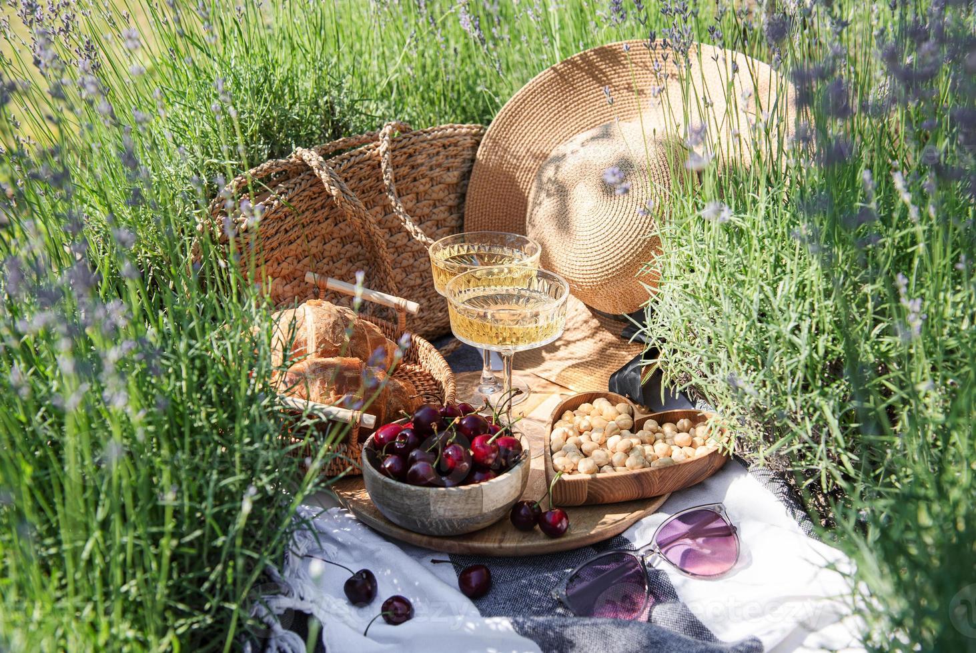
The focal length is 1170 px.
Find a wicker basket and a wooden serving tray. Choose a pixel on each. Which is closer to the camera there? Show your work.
Wicker basket: pixel (356, 212), depth ≈ 115.7 cm
Wooden serving tray: pixel (502, 530), depth ≈ 98.3 cm
Comparison: 98.3 < 115.7
Answer: wooden serving tray
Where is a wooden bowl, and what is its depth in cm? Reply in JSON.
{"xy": [634, 476], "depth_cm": 98.6}
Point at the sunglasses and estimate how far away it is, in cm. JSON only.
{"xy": [628, 569], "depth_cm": 94.6}
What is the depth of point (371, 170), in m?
1.22
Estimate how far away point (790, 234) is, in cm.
93.1
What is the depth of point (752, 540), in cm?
96.9
